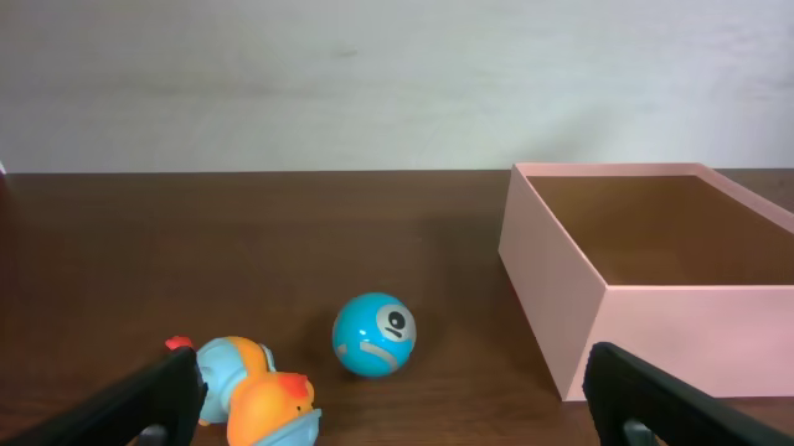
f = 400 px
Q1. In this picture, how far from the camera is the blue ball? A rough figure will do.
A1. 26 centimeters.

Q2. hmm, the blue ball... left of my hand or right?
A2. Left.

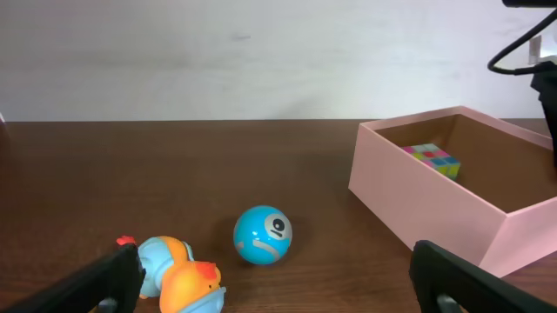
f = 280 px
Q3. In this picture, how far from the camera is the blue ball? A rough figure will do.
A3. 26 centimeters.

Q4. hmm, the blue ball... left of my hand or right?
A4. Left.

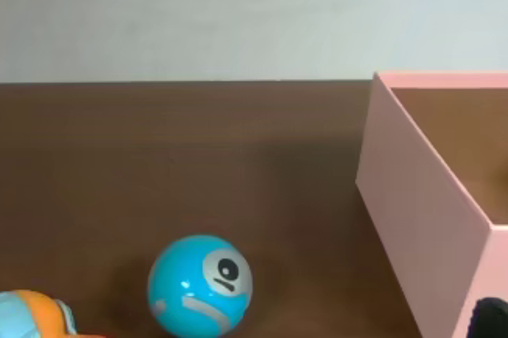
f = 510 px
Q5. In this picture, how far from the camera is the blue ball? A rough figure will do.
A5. 26 centimeters.

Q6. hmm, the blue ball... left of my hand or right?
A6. Left.

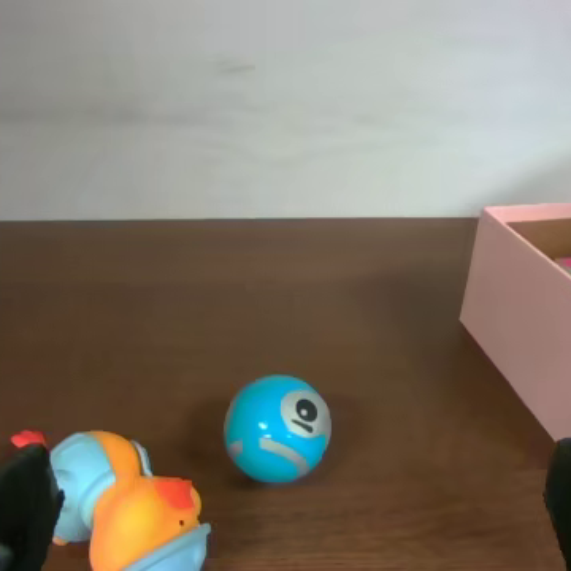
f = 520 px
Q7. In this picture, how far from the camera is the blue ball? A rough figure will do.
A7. 26 centimeters.

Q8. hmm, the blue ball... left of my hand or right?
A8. Left.

